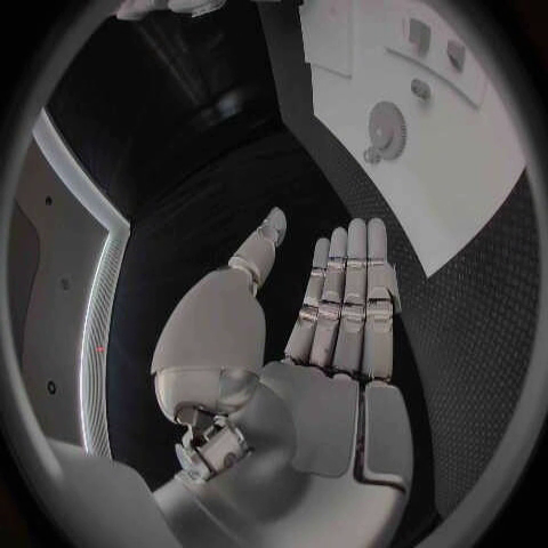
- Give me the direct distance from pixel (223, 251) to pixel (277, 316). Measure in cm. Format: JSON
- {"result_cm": 52.6}
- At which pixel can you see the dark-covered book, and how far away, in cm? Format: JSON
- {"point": null, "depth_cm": null}
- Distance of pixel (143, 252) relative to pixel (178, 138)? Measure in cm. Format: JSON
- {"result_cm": 89.1}
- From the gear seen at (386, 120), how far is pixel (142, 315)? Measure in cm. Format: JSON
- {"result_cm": 147.1}
